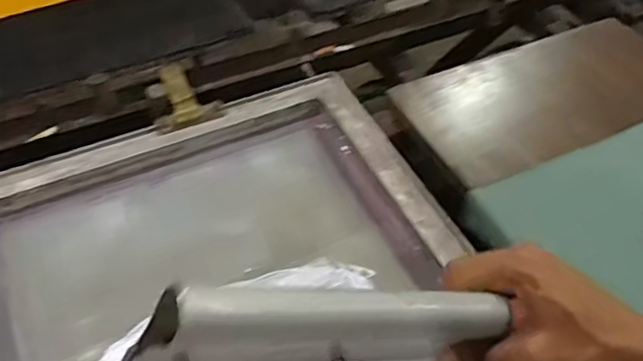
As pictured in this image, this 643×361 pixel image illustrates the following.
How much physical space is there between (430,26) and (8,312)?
25.66 inches

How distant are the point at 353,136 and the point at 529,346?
35.0 cm

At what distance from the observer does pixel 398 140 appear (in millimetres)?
724

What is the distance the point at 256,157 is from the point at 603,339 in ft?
1.28

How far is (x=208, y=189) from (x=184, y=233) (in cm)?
5.3

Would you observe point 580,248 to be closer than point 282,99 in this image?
Yes

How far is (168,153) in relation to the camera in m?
0.64

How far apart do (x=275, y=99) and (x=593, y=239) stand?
0.38 m

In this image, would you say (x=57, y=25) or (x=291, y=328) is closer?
(x=291, y=328)

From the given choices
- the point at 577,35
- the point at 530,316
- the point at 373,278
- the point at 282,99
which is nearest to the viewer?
the point at 530,316

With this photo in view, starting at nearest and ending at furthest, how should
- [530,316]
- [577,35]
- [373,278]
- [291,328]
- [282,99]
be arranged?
[291,328] < [530,316] < [373,278] < [282,99] < [577,35]

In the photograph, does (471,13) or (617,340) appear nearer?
(617,340)

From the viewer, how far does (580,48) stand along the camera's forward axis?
2.594ft

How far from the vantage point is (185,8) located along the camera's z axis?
2.603 feet

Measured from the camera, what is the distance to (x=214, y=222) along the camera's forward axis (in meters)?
0.60

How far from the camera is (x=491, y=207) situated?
636 millimetres

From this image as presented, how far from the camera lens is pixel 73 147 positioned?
25.03 inches

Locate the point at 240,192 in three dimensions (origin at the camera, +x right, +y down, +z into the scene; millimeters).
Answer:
(-86, 12, 616)

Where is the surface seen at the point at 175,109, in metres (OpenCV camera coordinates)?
(-0.167, -0.082, 0.664)

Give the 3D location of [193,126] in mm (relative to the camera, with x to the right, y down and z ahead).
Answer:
(-144, -61, 653)

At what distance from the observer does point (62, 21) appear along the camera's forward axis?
74.7 centimetres

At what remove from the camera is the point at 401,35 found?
852 millimetres

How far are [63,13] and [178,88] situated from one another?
0.21m
